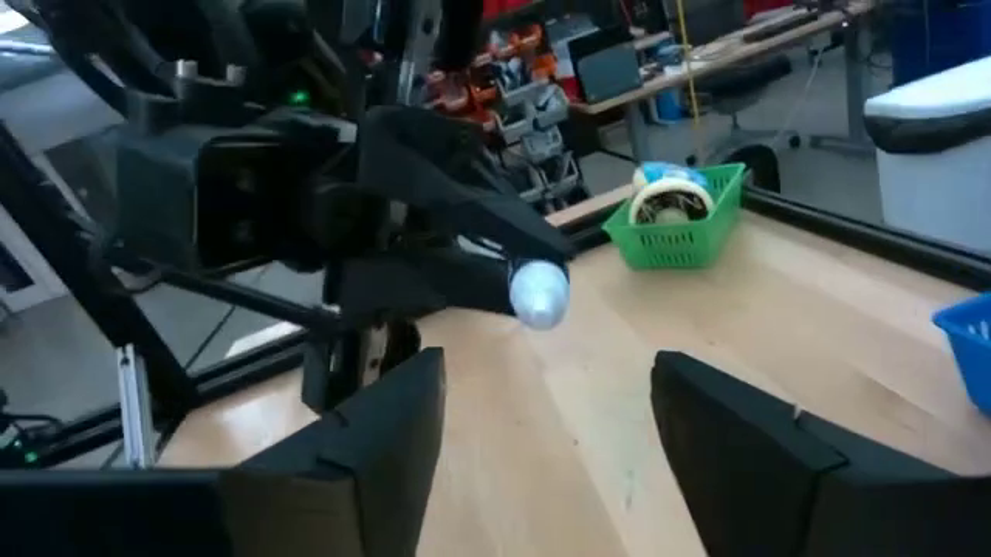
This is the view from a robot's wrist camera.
quick check: the blue basket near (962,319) left or right of the tool tip
Right.
How far forward of the tool tip is the blue basket, along the tool axis?
~14.4 centimeters.
